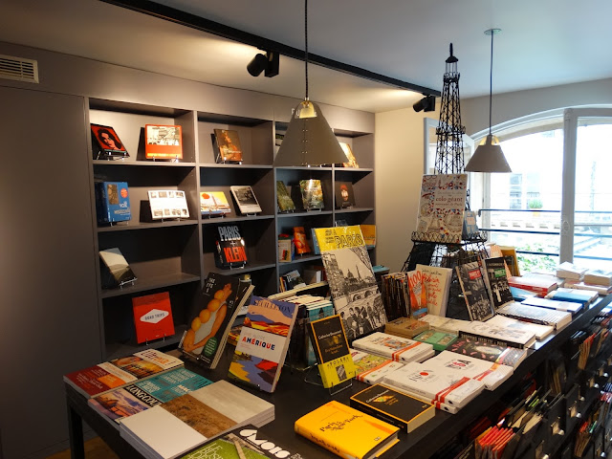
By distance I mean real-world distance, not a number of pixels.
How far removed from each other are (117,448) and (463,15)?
2507mm

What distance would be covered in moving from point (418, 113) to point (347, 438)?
13.4 feet

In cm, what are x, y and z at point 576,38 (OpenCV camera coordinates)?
(174, -123, 267)

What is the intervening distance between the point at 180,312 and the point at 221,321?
222 cm

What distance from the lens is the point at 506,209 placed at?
5.45 metres

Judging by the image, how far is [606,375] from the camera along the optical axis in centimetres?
265

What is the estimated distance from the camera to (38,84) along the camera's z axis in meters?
2.50

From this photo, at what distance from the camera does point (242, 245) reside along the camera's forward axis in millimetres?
3705

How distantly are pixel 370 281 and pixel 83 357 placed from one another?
2115 mm

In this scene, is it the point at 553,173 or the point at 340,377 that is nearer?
the point at 340,377

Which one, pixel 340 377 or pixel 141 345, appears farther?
pixel 141 345

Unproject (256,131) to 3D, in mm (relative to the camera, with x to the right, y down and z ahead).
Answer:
(-469, -933, 3936)

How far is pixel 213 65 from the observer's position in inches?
113

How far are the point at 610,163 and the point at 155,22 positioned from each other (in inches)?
156

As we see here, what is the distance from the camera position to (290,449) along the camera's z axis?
1.01 m

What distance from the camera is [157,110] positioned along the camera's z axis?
127 inches

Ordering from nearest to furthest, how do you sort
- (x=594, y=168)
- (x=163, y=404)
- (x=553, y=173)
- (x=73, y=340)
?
(x=163, y=404) < (x=73, y=340) < (x=594, y=168) < (x=553, y=173)

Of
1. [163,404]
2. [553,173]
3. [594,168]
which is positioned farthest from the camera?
[553,173]

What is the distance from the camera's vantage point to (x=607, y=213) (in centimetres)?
385

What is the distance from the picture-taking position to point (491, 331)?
5.61 feet

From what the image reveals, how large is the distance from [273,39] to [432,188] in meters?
1.33

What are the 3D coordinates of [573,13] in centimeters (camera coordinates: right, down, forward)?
(147, -119, 228)

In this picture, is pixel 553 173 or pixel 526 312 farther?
pixel 553 173
